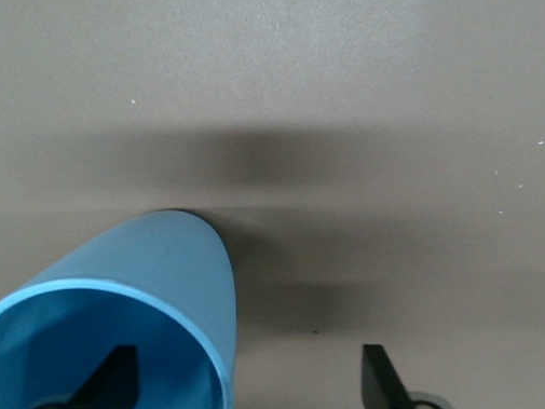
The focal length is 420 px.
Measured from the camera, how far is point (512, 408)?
257 millimetres

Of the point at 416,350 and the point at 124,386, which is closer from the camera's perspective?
the point at 124,386

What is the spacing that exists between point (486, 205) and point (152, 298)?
0.592ft

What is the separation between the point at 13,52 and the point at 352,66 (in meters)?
0.16

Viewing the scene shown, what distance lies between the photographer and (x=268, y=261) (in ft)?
0.74

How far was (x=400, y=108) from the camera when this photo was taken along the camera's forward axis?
0.666 ft

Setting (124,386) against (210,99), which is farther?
(210,99)

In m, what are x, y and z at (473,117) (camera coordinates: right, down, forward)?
(0.099, -0.043, 0.204)

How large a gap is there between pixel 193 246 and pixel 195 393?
5.7 cm

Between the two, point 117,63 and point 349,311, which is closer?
point 117,63

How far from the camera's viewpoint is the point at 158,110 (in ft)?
0.66

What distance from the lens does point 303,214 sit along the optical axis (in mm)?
219

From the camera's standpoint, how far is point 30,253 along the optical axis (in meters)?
0.22

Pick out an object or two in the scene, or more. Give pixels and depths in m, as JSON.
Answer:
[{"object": "small light-blue tapered plastic cup", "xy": [144, 314], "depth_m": 0.208}]

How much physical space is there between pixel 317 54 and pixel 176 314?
0.451ft

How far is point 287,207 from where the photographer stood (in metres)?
0.22

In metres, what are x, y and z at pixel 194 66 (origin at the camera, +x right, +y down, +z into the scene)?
(-0.037, -0.065, 0.196)

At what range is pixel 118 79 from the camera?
0.649 feet
